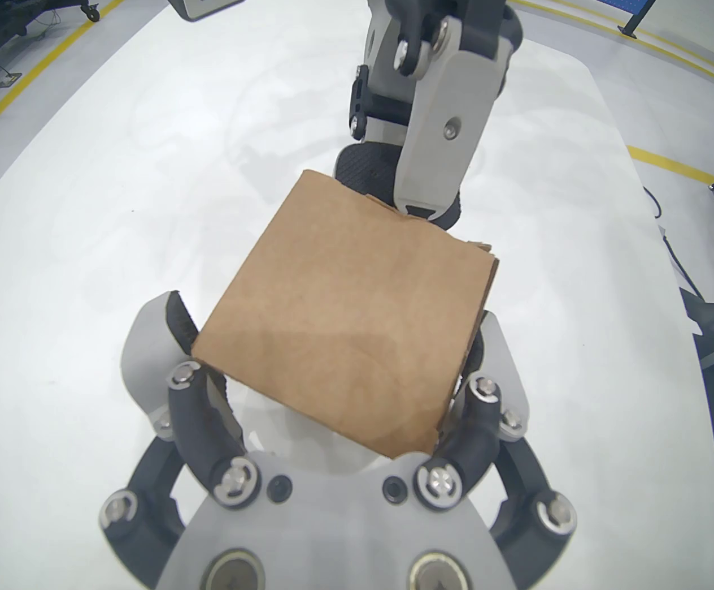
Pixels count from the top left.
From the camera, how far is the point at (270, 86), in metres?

0.262 metres

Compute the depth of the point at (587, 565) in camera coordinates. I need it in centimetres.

14.0 centimetres

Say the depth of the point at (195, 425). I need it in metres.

0.062 metres

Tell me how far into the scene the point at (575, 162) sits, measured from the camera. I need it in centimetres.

28.7 centimetres

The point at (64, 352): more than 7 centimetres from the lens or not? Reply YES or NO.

YES

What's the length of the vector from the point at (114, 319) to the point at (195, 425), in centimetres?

14.6 centimetres

